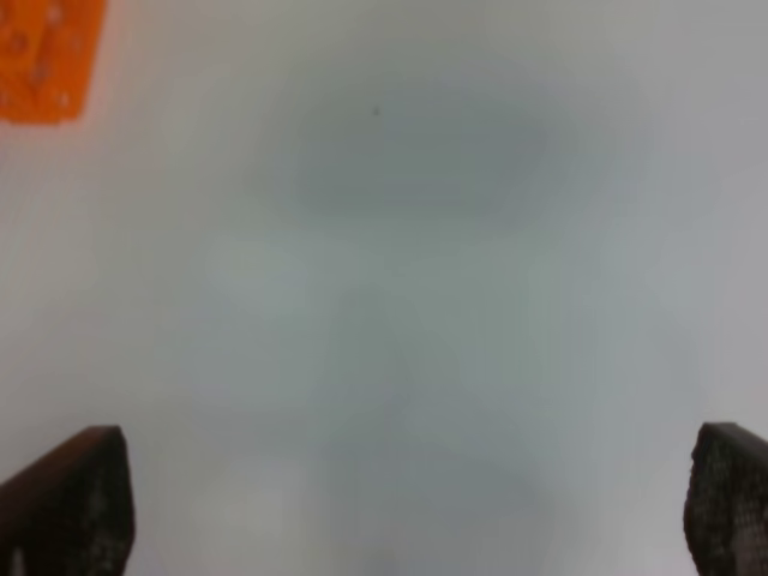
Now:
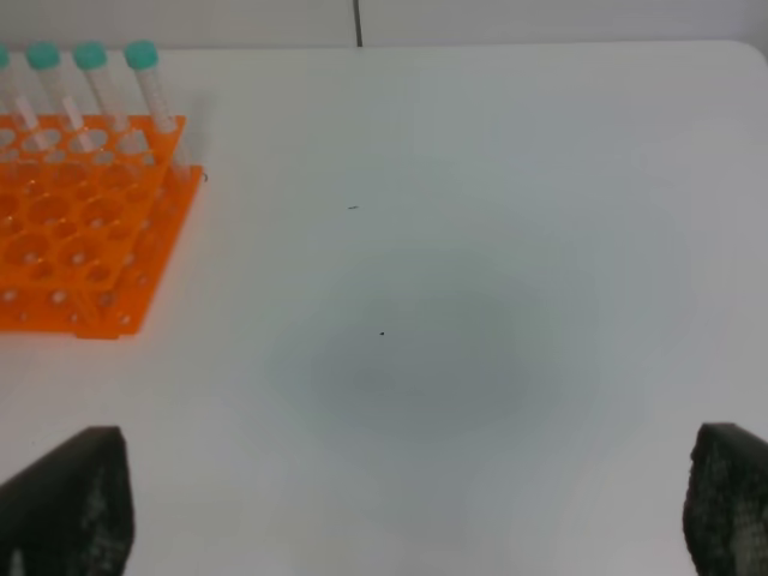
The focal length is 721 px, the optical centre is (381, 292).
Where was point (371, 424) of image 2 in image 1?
[369, 226]
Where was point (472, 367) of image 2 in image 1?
[489, 151]
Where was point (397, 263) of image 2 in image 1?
[397, 7]
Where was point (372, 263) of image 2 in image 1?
[365, 8]
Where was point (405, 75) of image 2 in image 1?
out of view
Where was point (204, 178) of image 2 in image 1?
out of view
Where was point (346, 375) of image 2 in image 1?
[337, 165]
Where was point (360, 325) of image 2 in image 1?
[352, 98]
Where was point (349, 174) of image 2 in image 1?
out of view
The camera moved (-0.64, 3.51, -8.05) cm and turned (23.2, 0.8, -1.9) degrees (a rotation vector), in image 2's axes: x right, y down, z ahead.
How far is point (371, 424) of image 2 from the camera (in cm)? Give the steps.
Same point in image 1: (369, 226)
Lens distortion: small
Without the rotation = (369, 226) rotated by (-23.2, -0.8, 1.9) degrees = (355, 525)
Shift in y = 525 - 424 = 101 px
Pixels from centre = 525 - 292 = 233 px
Depth = (focal length · move down - pixels from centre · move ahead) / shift = (721 · 3.51 - 233 · (-8.05)) / 101 = (2530.71 - (-1875.65)) / 101 = 4406.36 / 101 = 43.6 cm
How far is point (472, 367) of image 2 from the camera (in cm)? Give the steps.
Same point in image 1: (489, 151)
Lens distortion: small
Without the rotation = (489, 151) rotated by (-23.2, -0.8, 1.9) degrees = (479, 451)
Shift in y = 451 - 367 = 84 px
Pixels from centre = 451 - 292 = 159 px
Depth = (focal length · move down - pixels from centre · move ahead) / shift = (721 · 3.51 - 159 · (-8.05)) / 84 = (2530.71 - (-1279.95)) / 84 = 3810.66 / 84 = 45.4 cm
